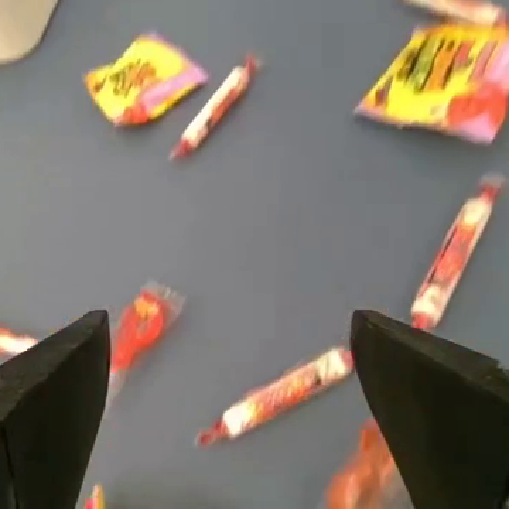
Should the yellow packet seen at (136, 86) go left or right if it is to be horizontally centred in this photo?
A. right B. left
A
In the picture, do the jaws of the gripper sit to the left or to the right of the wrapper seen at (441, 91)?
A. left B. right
A
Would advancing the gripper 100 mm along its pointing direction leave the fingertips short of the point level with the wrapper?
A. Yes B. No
A
